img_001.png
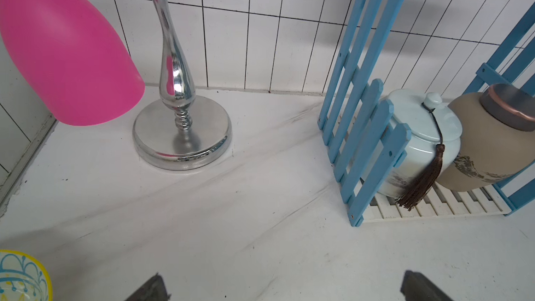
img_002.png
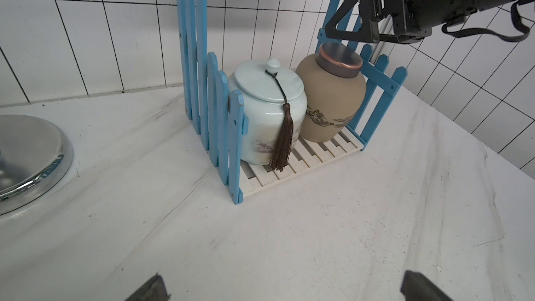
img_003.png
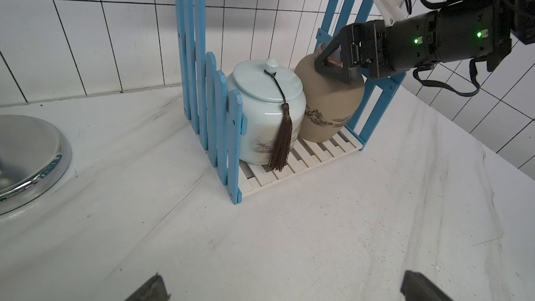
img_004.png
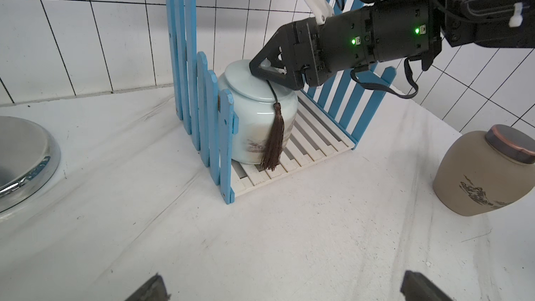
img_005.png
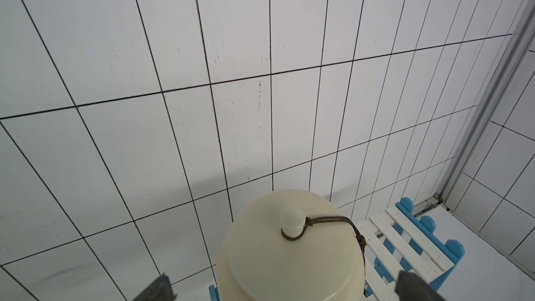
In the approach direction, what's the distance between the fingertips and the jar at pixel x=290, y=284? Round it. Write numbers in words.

Four centimetres.

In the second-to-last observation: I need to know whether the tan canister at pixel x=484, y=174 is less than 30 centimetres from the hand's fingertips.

No.

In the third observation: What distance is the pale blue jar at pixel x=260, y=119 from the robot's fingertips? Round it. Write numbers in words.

Twenty-two centimetres.

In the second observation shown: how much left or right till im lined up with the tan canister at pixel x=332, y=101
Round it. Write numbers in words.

Right by eight centimetres.

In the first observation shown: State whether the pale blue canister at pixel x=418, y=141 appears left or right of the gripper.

Right.

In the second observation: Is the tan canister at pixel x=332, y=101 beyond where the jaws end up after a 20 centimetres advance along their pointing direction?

Yes.

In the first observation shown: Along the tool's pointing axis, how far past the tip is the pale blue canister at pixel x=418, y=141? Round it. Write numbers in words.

Nineteen centimetres.

